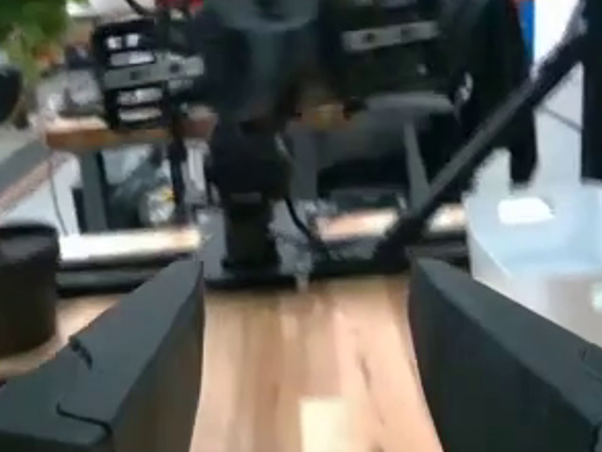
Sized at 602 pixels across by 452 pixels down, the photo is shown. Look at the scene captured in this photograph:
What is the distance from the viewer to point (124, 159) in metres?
1.951

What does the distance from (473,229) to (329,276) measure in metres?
0.159

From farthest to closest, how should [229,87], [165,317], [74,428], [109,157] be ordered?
[109,157], [229,87], [165,317], [74,428]

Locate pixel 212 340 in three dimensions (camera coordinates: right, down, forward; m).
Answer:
(-0.082, 0.103, 0.613)

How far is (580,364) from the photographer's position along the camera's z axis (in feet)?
0.239

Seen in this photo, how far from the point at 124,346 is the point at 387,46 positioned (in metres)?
0.263

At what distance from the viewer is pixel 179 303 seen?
8.5 centimetres

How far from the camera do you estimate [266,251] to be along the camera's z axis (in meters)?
0.704

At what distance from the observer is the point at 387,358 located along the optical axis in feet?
1.853

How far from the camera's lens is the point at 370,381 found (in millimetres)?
535

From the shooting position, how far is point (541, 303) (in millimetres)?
506

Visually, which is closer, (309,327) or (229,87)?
(229,87)

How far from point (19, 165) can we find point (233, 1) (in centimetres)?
434.5

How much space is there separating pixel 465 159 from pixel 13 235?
45.5 centimetres

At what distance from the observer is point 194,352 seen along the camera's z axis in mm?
91

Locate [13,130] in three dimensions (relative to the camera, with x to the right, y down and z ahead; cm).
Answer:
(-225.6, -74.7, 502.8)

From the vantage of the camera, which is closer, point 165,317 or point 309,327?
point 165,317

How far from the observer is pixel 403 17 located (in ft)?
1.021

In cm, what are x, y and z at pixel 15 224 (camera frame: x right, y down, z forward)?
(-28.5, -0.1, 64.7)

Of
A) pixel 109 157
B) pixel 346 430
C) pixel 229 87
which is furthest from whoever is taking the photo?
pixel 109 157

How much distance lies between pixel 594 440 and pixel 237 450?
43.6 cm

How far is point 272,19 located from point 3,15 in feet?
0.912

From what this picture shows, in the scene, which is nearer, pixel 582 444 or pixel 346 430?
pixel 582 444
